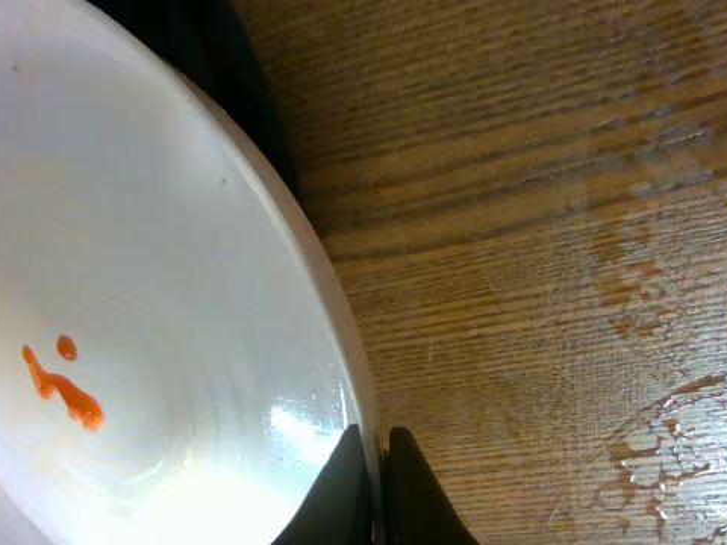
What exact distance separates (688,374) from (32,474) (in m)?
0.197

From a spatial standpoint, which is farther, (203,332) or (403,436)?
(203,332)

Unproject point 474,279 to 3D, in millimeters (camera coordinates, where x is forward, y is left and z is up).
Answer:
(139, -32, -2)

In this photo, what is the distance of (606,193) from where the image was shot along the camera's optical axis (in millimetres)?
127

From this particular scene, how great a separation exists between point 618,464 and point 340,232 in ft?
0.349

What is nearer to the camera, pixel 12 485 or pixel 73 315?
pixel 73 315

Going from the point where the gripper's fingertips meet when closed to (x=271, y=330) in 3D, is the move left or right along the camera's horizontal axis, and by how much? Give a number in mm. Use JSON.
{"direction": "left", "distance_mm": 24}

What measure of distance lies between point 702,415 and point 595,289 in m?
0.046

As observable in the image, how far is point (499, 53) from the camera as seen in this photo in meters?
0.126

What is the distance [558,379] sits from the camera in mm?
140

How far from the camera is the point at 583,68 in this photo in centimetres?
12.2

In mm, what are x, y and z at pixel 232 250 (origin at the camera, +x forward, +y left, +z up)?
(117, 31, 5)

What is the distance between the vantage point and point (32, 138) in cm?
12.6

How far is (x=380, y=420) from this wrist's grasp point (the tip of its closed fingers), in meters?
0.063

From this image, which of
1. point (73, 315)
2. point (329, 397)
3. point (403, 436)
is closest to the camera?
point (403, 436)

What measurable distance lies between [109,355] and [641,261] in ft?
0.479

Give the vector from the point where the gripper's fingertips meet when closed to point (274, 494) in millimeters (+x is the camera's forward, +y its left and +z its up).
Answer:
(31, 25, -22)

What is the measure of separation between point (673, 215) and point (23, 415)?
0.195 meters

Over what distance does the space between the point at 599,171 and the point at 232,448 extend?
0.391 feet

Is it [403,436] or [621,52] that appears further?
[621,52]

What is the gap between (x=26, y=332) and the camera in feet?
0.472

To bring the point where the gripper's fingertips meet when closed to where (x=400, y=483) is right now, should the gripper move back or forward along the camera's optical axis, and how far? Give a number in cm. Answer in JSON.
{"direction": "back", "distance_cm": 2.6}

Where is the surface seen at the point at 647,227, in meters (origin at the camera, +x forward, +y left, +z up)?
(0.126, -0.074, 0.012)

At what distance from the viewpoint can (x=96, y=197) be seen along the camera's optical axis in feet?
0.413

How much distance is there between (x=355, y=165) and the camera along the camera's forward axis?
5.53 inches

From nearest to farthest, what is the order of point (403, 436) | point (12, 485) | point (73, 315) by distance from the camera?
1. point (403, 436)
2. point (73, 315)
3. point (12, 485)

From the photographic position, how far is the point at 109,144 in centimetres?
12.0
